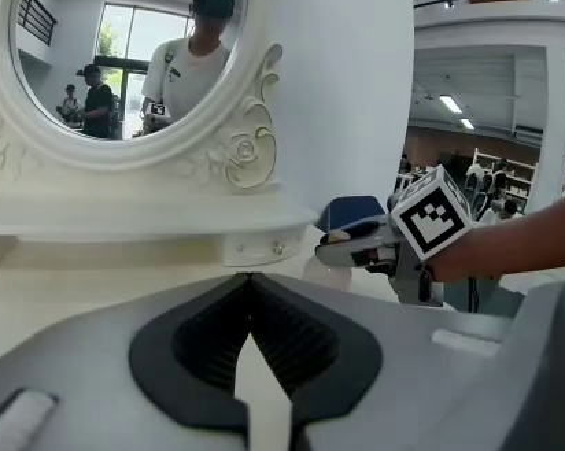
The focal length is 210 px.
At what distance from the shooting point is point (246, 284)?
105 mm

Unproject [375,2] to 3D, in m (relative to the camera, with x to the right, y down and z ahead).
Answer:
(0.355, -0.702, 0.426)

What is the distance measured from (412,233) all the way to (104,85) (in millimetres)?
504

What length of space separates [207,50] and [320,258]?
1.348 feet

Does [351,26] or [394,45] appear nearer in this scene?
[351,26]

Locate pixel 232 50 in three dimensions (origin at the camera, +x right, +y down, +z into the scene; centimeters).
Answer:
(-8.3, -32.1, 28.7)

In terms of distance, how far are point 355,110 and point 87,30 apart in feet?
2.278

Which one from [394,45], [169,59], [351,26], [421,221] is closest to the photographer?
[421,221]

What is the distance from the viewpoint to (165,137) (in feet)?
0.938

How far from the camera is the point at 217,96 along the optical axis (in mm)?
301

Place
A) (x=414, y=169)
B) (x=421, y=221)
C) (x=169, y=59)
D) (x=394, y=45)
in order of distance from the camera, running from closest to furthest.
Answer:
1. (x=421, y=221)
2. (x=169, y=59)
3. (x=394, y=45)
4. (x=414, y=169)

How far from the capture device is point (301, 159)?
516 millimetres

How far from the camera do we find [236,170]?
1.296 feet

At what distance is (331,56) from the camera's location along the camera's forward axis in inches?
16.77

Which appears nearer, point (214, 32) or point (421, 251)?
point (421, 251)

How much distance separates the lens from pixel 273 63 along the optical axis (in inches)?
13.22

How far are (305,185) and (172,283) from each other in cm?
41.0

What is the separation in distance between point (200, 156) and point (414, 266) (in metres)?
0.375

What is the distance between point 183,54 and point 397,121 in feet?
2.643

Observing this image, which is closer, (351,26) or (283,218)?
(283,218)

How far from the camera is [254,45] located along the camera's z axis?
29.0cm

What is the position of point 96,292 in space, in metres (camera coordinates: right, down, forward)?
(-0.248, 0.109, 0.221)

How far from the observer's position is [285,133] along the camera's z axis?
45.2 cm
